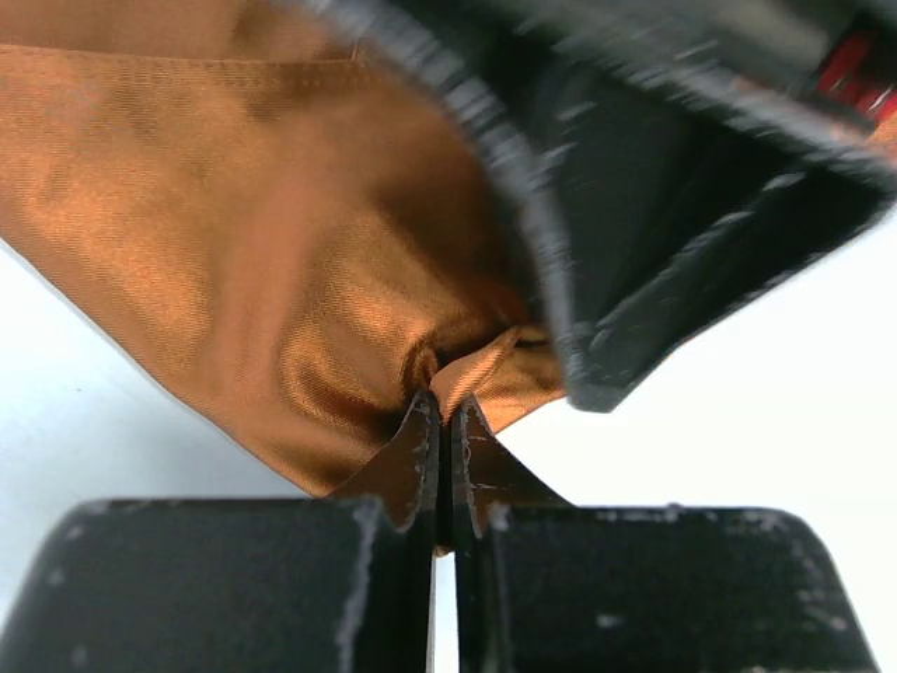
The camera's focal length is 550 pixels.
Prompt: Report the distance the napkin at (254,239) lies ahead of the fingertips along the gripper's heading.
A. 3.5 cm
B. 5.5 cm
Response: A.

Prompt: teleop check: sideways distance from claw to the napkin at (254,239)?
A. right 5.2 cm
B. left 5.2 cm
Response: B.

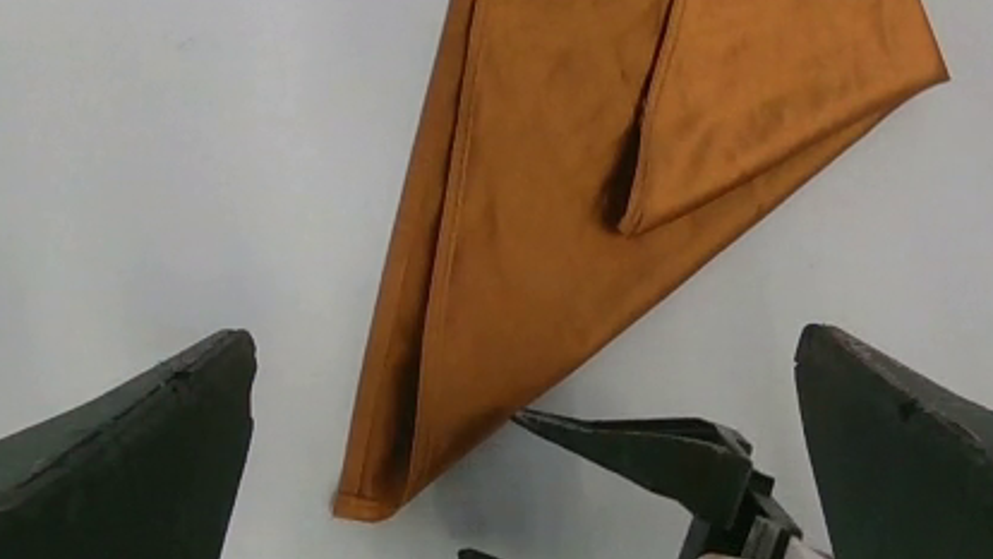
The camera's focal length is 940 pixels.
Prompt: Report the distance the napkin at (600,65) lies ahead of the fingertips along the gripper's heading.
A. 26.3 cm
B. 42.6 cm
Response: A.

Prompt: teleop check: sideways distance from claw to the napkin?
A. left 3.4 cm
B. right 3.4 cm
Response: B.

